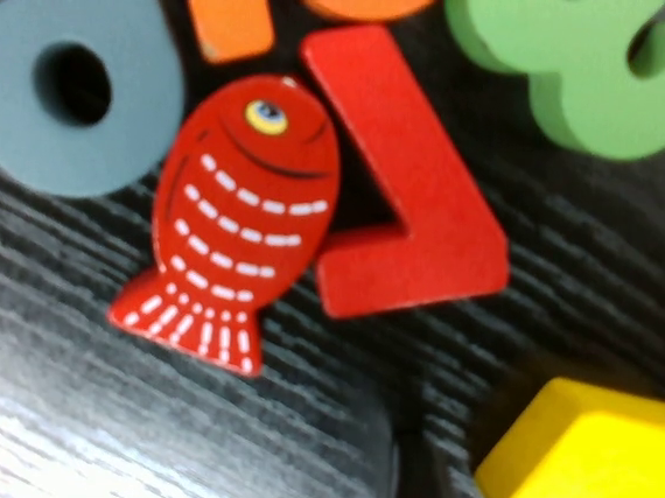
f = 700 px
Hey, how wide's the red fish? 2.3 cm
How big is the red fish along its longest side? 4.0 cm
